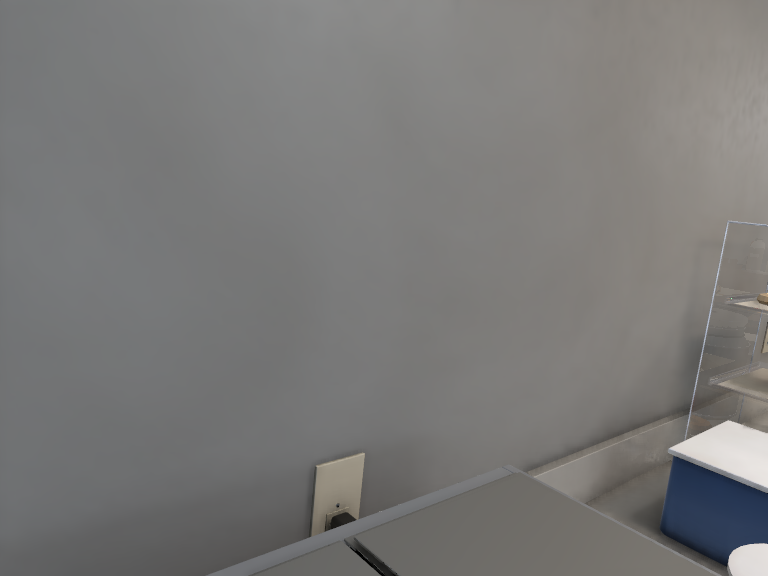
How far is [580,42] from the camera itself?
0.842m

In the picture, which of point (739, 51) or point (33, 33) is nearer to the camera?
point (33, 33)

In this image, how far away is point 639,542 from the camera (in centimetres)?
55.8

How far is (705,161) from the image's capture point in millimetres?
1184

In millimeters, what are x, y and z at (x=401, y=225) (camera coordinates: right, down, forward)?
(21, -74, 689)

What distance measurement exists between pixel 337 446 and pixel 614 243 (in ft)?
2.030

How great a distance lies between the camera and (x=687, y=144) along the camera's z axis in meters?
1.119

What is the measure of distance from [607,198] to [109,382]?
0.802 meters

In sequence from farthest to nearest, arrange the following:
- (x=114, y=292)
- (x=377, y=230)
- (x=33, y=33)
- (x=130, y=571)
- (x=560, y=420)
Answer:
(x=560, y=420) > (x=377, y=230) > (x=130, y=571) > (x=114, y=292) > (x=33, y=33)

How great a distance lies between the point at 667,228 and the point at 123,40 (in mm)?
1015

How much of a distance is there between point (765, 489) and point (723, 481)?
2.36 inches

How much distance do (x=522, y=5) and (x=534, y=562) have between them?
651 mm

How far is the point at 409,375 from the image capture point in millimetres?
748

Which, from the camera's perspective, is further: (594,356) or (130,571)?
(594,356)

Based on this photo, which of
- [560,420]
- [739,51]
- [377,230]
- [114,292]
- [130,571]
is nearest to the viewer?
[114,292]

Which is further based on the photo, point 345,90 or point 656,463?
point 656,463

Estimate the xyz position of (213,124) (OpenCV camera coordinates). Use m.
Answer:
(-0.153, -0.146, 0.522)

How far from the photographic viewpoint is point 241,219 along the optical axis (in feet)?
1.828

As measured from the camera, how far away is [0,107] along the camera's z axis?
420mm

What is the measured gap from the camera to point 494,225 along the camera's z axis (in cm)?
79.8

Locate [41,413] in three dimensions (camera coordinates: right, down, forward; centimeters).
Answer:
(-28.0, 10.3, 47.7)

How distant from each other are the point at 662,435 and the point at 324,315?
95.9 cm

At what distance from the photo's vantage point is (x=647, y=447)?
1225 millimetres
